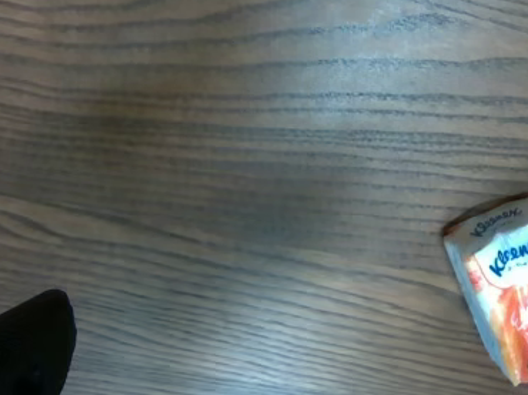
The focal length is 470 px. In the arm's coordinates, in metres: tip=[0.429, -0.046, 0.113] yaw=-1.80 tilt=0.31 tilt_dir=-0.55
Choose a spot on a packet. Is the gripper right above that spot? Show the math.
Packet: pixel (514, 253)
Spot straight below the gripper: (281, 186)
Offset right in the image ≈ 0.102 m
Offset up in the image ≈ -0.027 m
Image right, in the arm's axes = (cos(yaw), sin(yaw)) = (cos(-1.80), sin(-1.80)) = (-0.227, -0.974)
Image up, in the arm's axes = (-sin(yaw), cos(yaw)) = (0.974, -0.227)
Move = offset right × image right + offset up × image up = 0.102 × (-0.227, -0.974) + (-0.027) × (0.974, -0.227) = (-0.049, -0.093) m
New position = tip + move = (0.429, -0.046) + (-0.049, -0.093) = (0.380, -0.139) m
Length of the move = √((-0.049)² + (-0.093)²) = 0.105 m
Lined up (within 0.02 m)? 0.105 ≥ 0.02, so no
